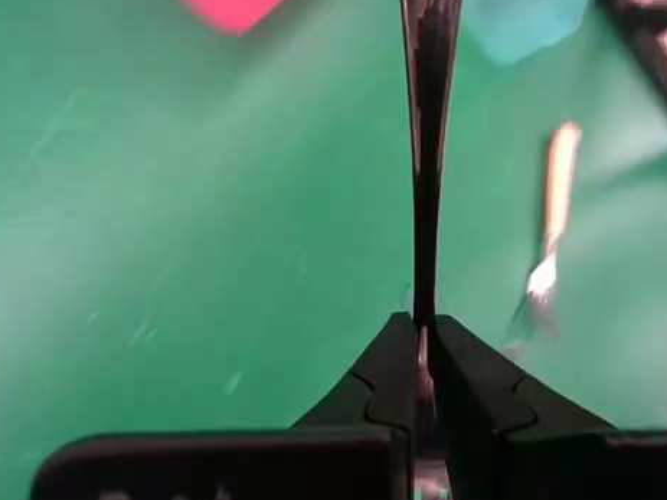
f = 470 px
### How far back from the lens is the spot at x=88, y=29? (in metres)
Roughly 0.226 m from the viewpoint.

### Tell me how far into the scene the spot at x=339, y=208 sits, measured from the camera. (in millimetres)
Roughly 269 mm.

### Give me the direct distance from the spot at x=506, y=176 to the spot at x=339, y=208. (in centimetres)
Close to 16.1 cm.

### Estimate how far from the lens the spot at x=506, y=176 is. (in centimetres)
That's 35.5 cm.

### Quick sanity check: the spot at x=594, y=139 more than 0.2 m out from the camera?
yes

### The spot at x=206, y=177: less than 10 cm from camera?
no

